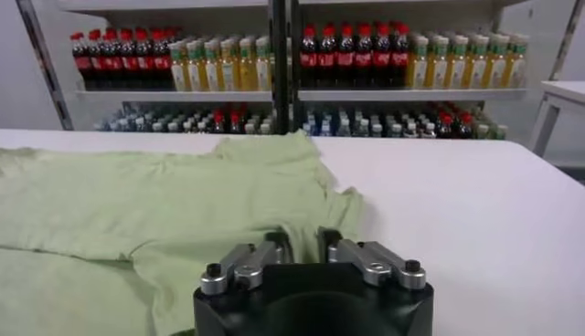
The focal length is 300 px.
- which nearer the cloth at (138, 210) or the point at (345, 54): cloth at (138, 210)
